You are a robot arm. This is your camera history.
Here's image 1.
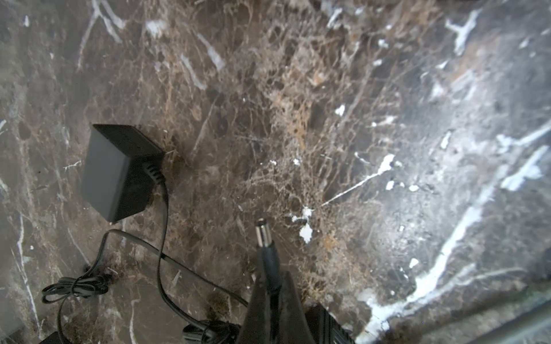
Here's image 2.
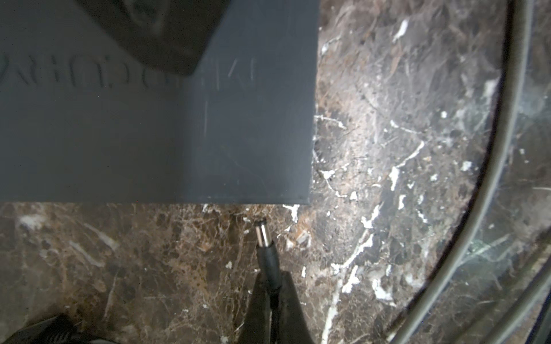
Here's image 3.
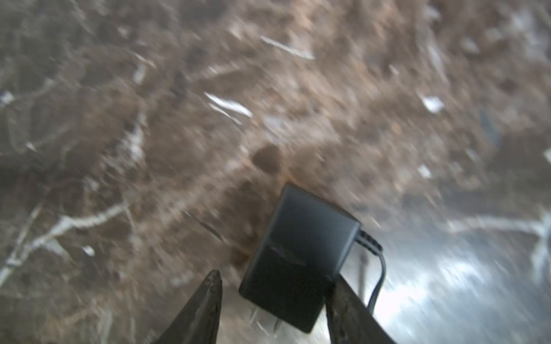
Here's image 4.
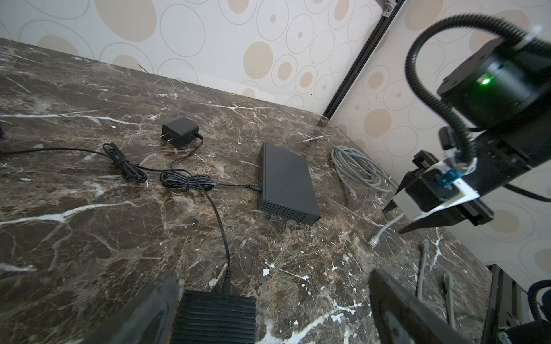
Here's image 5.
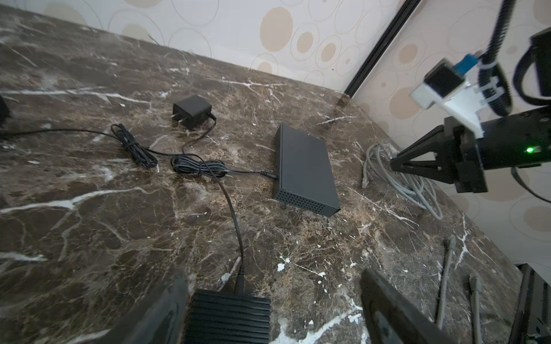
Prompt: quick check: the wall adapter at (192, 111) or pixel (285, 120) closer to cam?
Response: the wall adapter at (192, 111)

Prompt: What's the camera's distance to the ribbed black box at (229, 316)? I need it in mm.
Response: 152 mm

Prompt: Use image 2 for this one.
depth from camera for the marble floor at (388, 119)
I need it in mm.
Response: 109 mm

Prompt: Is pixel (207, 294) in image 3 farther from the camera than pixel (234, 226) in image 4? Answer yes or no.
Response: no

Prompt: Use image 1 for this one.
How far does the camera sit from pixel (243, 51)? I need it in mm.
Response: 105 mm

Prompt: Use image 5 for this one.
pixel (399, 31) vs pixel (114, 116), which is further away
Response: pixel (399, 31)

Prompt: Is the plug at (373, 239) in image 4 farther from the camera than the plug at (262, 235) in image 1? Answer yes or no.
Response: yes

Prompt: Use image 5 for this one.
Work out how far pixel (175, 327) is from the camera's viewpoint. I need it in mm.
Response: 82 mm

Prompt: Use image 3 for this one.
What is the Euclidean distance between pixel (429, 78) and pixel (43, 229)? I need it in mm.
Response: 237 mm

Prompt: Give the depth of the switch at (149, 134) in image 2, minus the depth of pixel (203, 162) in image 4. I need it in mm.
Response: -239 mm

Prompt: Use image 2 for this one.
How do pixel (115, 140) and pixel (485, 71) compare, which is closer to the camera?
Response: pixel (115, 140)

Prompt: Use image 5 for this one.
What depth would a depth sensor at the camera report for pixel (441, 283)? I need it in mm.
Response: 314 mm

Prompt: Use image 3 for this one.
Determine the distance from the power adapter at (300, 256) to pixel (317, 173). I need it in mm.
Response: 39 mm

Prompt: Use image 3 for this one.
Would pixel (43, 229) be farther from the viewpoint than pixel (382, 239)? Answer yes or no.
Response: yes

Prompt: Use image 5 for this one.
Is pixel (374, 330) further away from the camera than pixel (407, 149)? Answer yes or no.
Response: no

